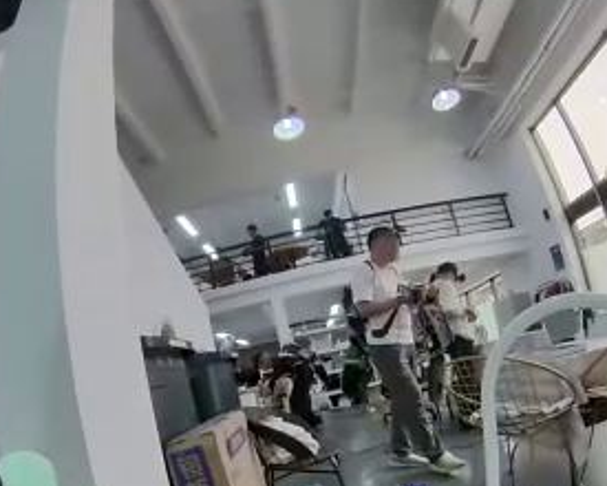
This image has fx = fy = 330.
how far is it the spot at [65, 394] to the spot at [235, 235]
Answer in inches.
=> Looks like 244.7 inches.
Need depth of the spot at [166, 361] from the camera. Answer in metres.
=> Its depth is about 1.078 metres.
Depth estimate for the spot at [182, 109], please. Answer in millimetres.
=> 5735 millimetres or so.
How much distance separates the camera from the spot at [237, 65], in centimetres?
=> That's 544.8 centimetres.
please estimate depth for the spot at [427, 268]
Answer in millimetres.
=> The depth is 5864 millimetres.
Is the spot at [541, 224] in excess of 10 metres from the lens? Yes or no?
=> No
